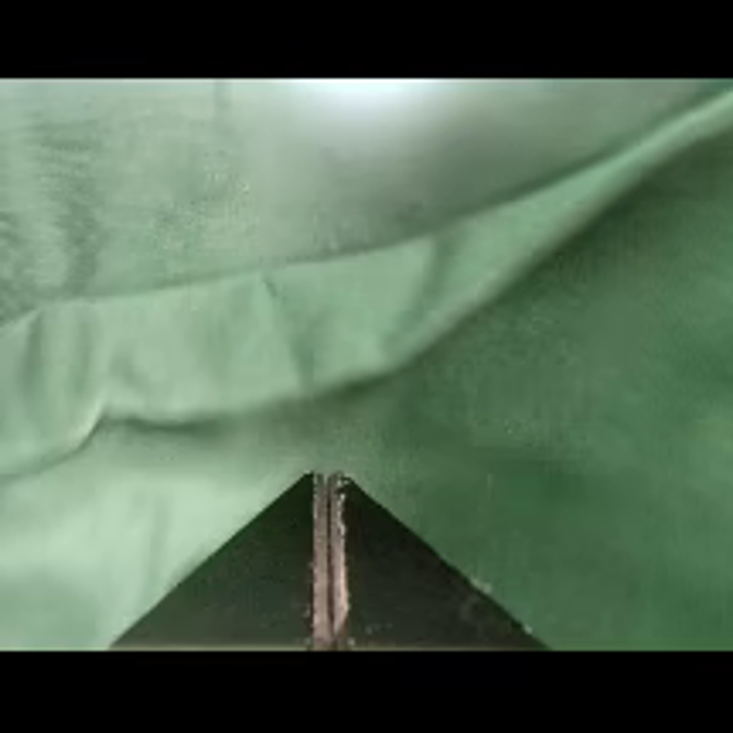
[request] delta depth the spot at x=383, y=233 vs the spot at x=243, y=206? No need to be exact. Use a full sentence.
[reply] The depth offset of the spot at x=383, y=233 relative to the spot at x=243, y=206 is 42mm.
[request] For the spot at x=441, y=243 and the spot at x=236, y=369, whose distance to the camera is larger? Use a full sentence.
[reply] In this photo, of the spot at x=441, y=243 and the spot at x=236, y=369, the more distant one is the spot at x=441, y=243.
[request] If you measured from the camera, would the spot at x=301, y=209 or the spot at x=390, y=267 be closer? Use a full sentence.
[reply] The nearer to the camera, of the spot at x=301, y=209 and the spot at x=390, y=267, is the spot at x=301, y=209.
